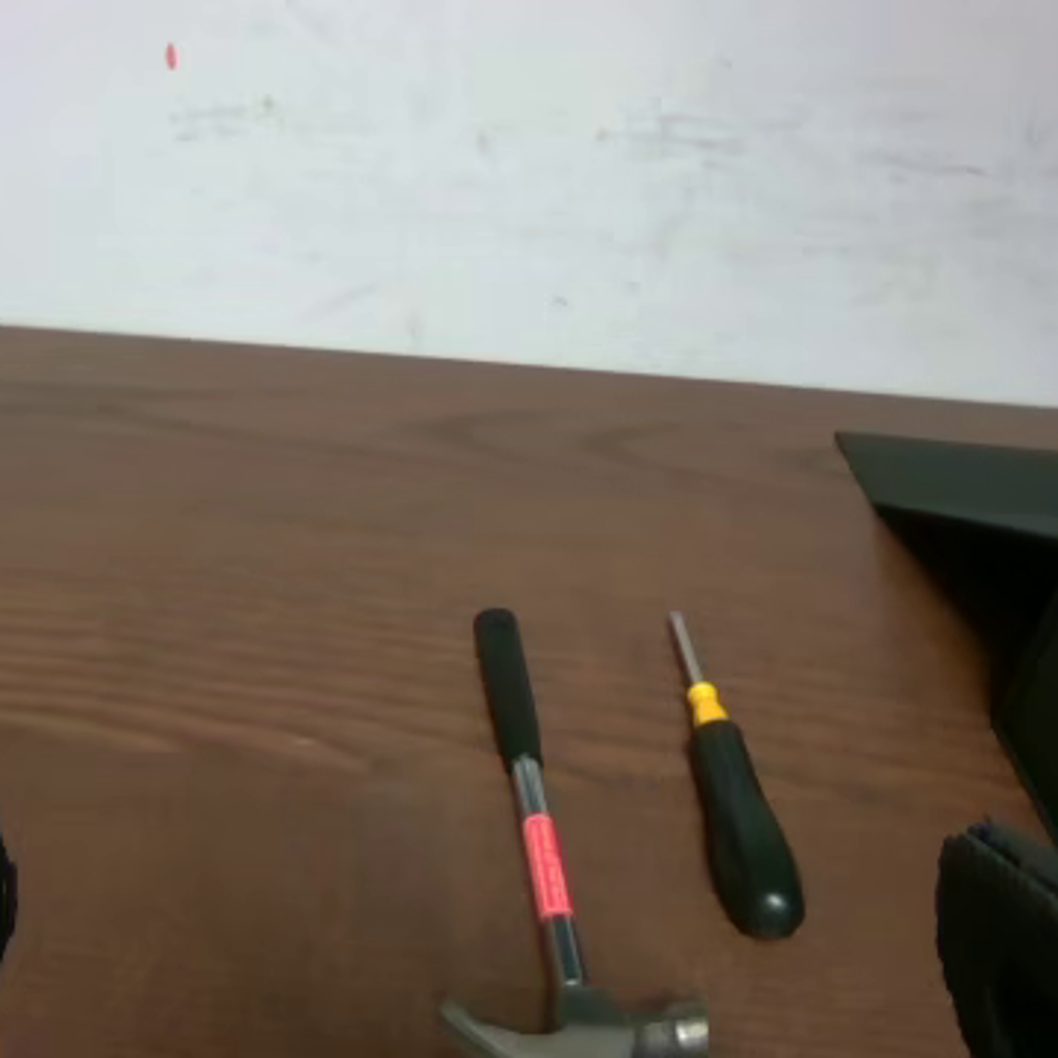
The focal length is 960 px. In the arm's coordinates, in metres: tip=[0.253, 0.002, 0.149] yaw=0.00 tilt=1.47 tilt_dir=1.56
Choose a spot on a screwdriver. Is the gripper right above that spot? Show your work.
Screwdriver: pixel (750, 856)
Spot straight below the gripper: below the image
Gap right in the image ≈ 0.090 m
Gap up in the image ≈ 0.124 m
Image right, in the arm's axes = (cos(yaw), sin(yaw)) = (cos(0.00), sin(0.00)) = (1.000, 0.000)
Image up, in the arm's axes = (-sin(yaw), cos(yaw)) = (0.000, 1.000)
Move = gap right × image right + gap up × image up = 0.090 × (1.000, 0.000) + 0.124 × (0.000, 1.000) = (0.090, 0.124) m
New position = tip + move = (0.253, 0.002) + (0.090, 0.124) = (0.343, 0.126) m
Length of the move = √(0.090² + 0.124²) = 0.153 m
Lined up (within 0.02 m)? 0.153 ≥ 0.02, so no
